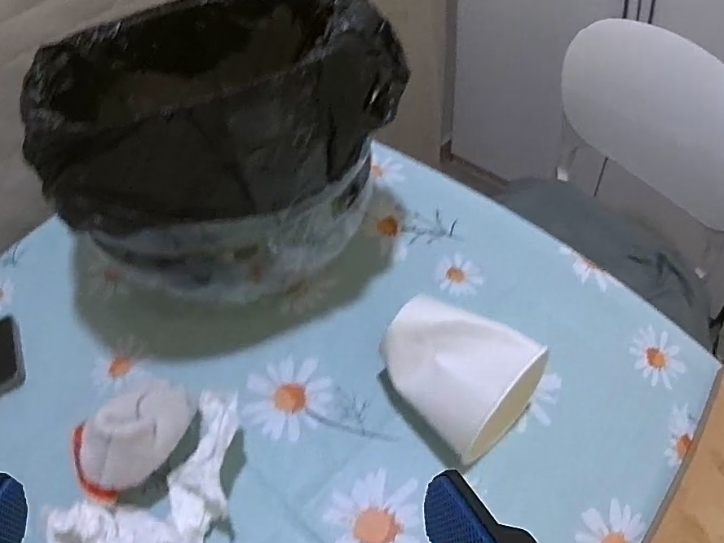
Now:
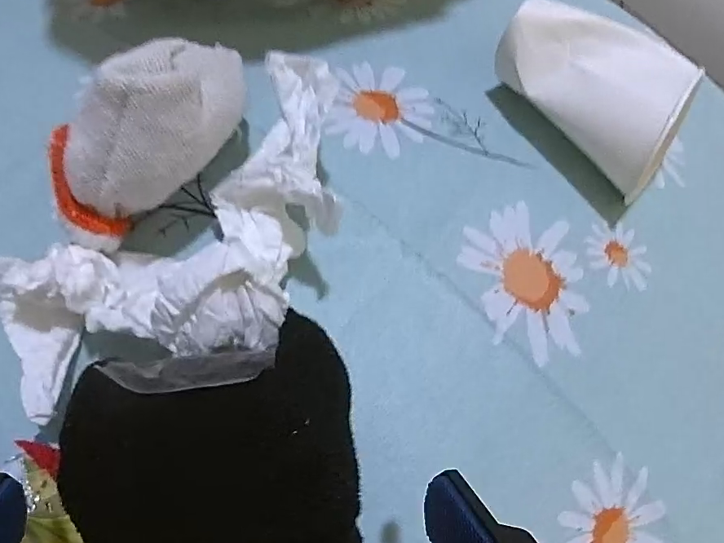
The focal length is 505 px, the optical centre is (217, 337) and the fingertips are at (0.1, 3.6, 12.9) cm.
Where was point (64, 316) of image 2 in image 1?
out of view
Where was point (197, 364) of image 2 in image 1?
out of view
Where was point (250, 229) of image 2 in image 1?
[186, 504]
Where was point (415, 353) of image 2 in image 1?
out of view
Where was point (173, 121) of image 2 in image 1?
[138, 450]
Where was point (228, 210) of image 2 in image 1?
[175, 490]
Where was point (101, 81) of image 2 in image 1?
[95, 428]
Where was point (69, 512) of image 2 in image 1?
out of view
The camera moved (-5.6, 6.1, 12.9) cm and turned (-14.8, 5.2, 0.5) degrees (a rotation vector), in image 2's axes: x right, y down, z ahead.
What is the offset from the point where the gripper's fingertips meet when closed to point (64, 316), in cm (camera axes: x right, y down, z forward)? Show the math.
Same point in image 1: out of view, so can't triangulate
Depth ≈ 18.4 cm
Right of the camera ≈ -5.8 cm
Down from the camera ≈ -0.8 cm
From the fingertips = (right, down, depth) - fingertips = (-5.8, -0.8, 18.4) - (0.1, 3.6, 12.9) = (-5.9, -4.4, 5.5) cm
Between the fingers? no
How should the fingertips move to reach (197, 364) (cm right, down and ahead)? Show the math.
Same point in image 1: out of view, so can't triangulate
Depth ≈ 13.3 cm
Right of the camera = (x - centre x) · depth / focal length = (197 - 217) · 13.3 / 505 = -0.5 cm
Down from the camera = (y - centre y) · depth / focal length = (364 - 337) · 13.3 / 505 = 0.7 cm
From the fingertips = (right, down, depth) - fingertips = (-0.5, 0.7, 13.3) - (0.1, 3.6, 12.9) = (-0.6, -2.9, 0.4) cm
Between the fingers? no
